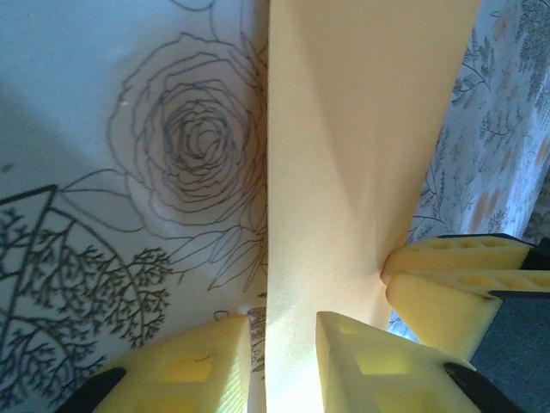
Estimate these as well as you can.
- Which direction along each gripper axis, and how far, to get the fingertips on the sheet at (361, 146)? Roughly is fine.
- 0.03 m to the right; 0.04 m up; 0.04 m forward.
